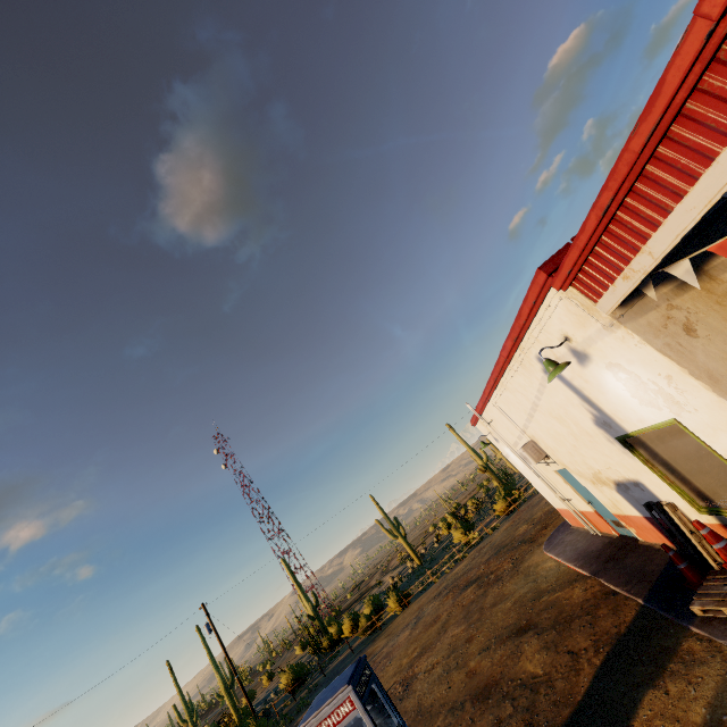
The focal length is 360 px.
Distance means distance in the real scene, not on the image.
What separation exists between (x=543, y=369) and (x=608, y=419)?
1331 mm

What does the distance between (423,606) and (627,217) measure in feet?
77.0

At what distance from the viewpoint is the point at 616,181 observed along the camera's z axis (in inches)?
127

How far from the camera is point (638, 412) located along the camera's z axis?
5.39 meters

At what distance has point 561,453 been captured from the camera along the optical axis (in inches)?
359

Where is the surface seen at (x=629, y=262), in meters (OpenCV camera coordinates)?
(2.79, -1.05, 3.81)

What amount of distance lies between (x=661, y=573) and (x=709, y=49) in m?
8.65

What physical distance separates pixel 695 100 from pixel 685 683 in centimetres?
671

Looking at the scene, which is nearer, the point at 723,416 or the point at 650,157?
the point at 650,157

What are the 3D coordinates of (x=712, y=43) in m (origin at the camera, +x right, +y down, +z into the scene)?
(2.12, -1.94, 2.21)

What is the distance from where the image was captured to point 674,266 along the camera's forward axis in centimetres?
382

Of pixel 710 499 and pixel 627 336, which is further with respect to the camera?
pixel 710 499

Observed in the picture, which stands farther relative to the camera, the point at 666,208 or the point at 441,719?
the point at 441,719

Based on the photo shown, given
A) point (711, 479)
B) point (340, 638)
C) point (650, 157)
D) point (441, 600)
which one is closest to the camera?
point (650, 157)

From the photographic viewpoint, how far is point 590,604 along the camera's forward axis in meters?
8.12

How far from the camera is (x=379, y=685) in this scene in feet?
18.1

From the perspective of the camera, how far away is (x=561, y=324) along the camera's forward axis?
5.46m

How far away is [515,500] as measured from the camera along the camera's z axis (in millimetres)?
26656

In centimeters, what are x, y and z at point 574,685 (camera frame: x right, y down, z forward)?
(369, 564, 637)

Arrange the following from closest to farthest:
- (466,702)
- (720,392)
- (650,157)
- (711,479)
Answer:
(650,157), (720,392), (711,479), (466,702)

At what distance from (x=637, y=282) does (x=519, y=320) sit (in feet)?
7.80

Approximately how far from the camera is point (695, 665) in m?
4.93

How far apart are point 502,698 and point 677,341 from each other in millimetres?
8026
